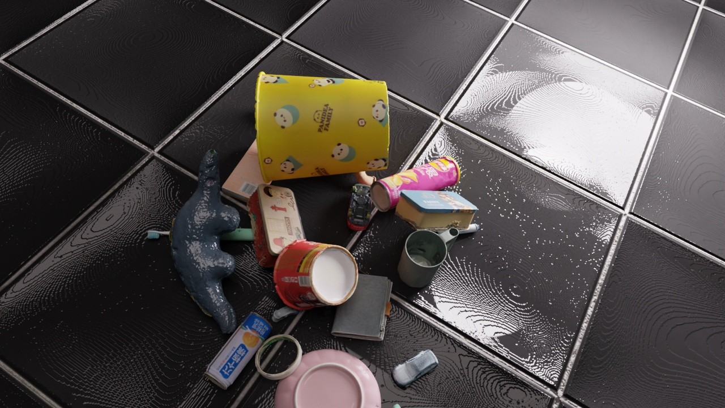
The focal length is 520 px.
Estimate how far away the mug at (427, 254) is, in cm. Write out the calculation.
Edges: (449, 229), (418, 288)
True span ≈ 13.7 cm
Apparent span = √((449 - 418)² + (288 - 229)²) = 67 px
Distance from the camera = focal length · true span / apparent span = 520 · 13.7 / 67 = 106.3 cm
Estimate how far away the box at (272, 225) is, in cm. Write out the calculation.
Edges: (258, 185), (274, 265)
True span ≈ 16.8 cm
Apparent span = √((274 - 258)² + (265 - 185)²) = 82 px
Distance from the camera = focal length · true span / apparent span = 520 · 16.8 / 82 = 106.5 cm
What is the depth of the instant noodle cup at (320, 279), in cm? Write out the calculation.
Edges: (272, 274), (358, 274)
True span ≈ 16.1 cm
Apparent span = 358 - 272 = 86 px
Distance from the camera = focal length · true span / apparent span = 520 · 16.1 / 86 = 97.3 cm
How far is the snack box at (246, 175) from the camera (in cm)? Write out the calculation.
Edges: (256, 142), (222, 190)
True span ≈ 13.4 cm
Apparent span = √((256 - 222)² + (190 - 142)²) = 59 px
Distance from the camera = focal length · true span / apparent span = 520 · 13.4 / 59 = 118.1 cm
